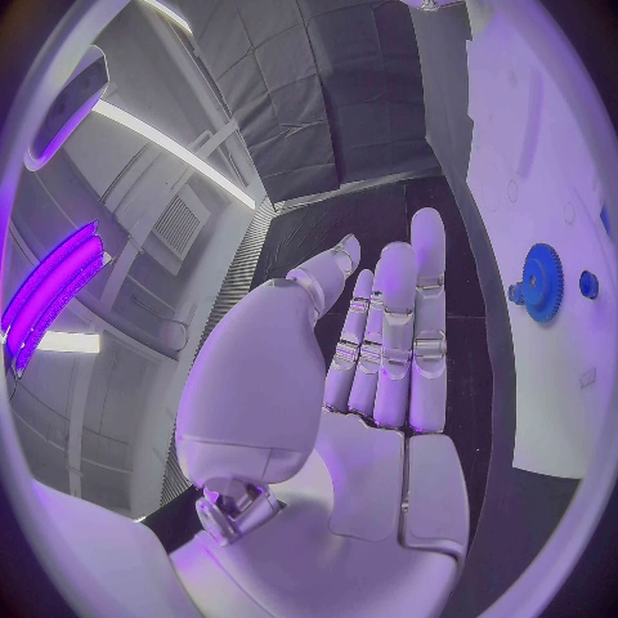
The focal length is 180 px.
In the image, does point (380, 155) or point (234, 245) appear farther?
point (234, 245)

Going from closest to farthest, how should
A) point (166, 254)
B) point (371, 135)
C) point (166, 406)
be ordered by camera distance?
point (371, 135) < point (166, 406) < point (166, 254)

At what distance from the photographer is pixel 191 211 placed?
5.264 ft

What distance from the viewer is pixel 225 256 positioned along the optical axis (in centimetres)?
165.5

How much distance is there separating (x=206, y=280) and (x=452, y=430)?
6.707 ft

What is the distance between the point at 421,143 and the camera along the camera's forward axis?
30.57 inches

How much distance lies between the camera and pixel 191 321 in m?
1.412

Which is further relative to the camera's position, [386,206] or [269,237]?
[269,237]

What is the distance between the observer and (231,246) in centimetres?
169.6

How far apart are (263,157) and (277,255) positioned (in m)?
0.643

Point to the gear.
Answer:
(541,280)

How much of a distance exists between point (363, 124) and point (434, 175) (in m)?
0.540

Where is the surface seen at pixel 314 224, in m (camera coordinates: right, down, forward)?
(0.016, -0.482, 1.166)

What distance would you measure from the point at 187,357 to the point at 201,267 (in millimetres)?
833

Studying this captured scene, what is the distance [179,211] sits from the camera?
147.1 centimetres

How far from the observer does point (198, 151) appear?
1465 mm

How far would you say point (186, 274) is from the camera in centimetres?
159.8

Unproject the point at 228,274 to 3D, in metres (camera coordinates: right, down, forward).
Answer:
(-0.741, -0.257, 1.437)
